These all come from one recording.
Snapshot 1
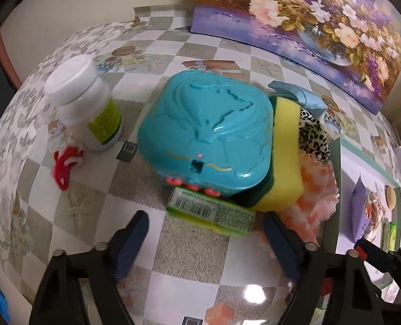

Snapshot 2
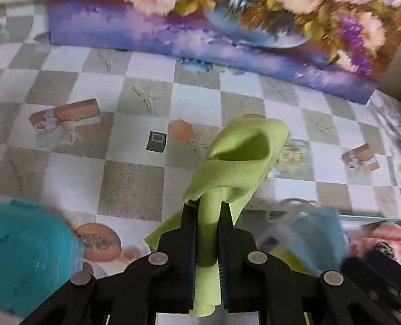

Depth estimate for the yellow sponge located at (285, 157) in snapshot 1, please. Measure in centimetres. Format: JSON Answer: {"answer_cm": 10.8}
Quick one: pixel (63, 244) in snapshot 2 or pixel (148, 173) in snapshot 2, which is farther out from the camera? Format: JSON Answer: {"answer": "pixel (148, 173) in snapshot 2"}
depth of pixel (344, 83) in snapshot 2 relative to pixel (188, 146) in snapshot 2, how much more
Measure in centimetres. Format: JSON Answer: {"answer_cm": 9.4}
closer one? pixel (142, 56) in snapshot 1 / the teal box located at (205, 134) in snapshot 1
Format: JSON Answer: {"answer": "teal box located at (205, 134) in snapshot 1"}
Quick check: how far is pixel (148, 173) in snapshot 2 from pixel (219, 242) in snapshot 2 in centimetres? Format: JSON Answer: {"answer_cm": 18.2}
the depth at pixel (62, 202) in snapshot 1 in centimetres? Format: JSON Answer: {"answer_cm": 14.2}
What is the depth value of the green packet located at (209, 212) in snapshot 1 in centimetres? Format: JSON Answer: {"answer_cm": 11.2}
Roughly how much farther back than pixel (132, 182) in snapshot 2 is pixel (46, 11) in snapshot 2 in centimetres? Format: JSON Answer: {"answer_cm": 4.4}
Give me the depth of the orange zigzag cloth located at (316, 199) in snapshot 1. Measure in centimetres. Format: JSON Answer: {"answer_cm": 10.9}
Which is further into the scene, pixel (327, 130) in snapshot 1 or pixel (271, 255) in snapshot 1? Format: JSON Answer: {"answer": "pixel (327, 130) in snapshot 1"}
